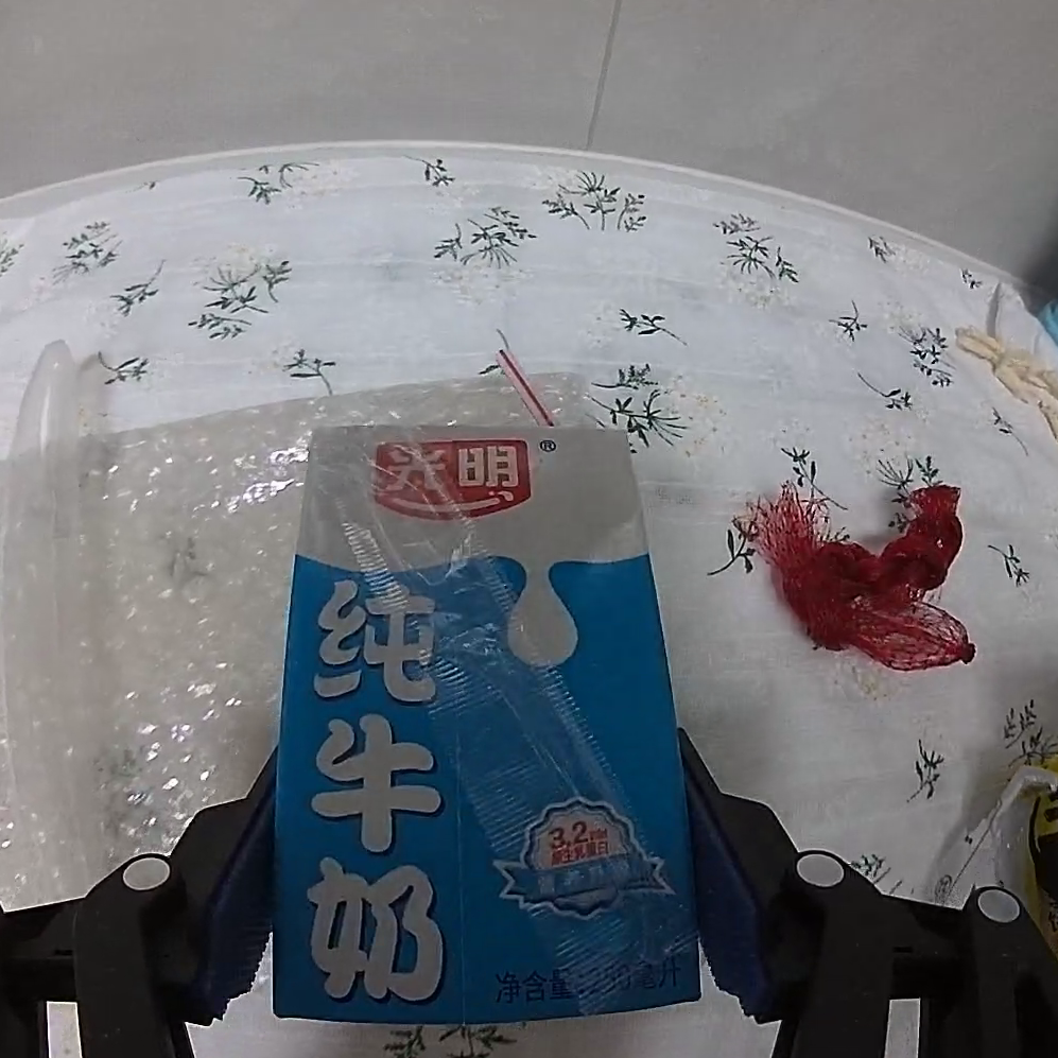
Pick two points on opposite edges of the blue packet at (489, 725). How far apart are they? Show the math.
True span ~ 6.0 cm
Opposite edges: (280, 725), (674, 725)
Span in pixels = 674 - 280 = 394 px
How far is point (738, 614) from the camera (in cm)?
19.3
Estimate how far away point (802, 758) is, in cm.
17.8
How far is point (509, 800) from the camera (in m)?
0.090
